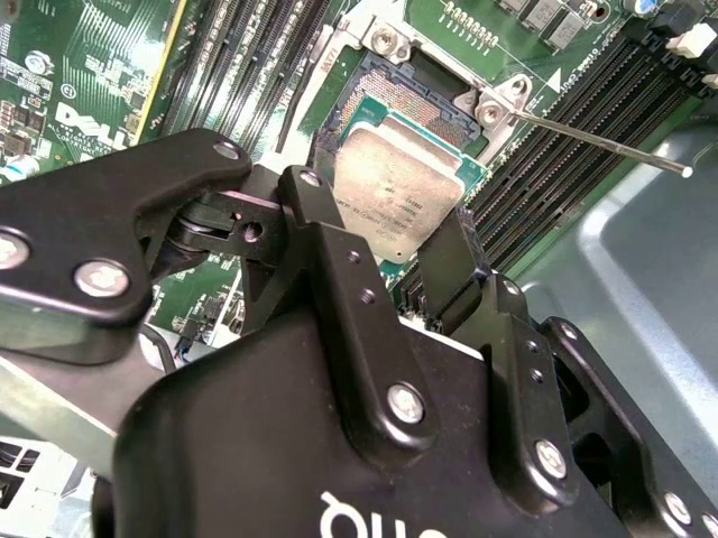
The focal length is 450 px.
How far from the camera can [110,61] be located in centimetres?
15.5

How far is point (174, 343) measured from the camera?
233 millimetres

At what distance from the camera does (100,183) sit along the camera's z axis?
76mm

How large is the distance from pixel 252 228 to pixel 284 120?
0.072 m

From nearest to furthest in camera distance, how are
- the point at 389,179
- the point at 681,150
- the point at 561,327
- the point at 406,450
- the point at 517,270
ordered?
the point at 406,450 → the point at 561,327 → the point at 389,179 → the point at 681,150 → the point at 517,270

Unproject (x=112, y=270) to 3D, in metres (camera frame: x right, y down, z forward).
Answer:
(-0.035, 0.000, 0.064)

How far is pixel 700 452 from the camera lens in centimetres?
12.2

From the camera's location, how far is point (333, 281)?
81 millimetres

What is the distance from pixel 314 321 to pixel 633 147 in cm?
16.0

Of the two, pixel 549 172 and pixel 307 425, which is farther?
pixel 549 172

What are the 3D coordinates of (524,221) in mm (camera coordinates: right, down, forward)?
(74, -20, 196)

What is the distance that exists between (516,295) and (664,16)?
0.100 m

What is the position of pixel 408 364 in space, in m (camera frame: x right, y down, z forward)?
(0.009, 0.016, 0.073)

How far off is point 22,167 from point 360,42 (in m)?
0.144

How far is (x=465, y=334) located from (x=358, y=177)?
0.201 ft

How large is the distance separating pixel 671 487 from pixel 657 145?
14.1cm

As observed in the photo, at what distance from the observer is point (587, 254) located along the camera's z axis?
0.188 m

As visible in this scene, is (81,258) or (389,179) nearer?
(81,258)

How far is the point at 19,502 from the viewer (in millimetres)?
206

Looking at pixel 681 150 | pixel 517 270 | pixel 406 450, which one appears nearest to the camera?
pixel 406 450

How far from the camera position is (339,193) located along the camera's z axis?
0.149m

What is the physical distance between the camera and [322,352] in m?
0.075

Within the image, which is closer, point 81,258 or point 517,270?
point 81,258
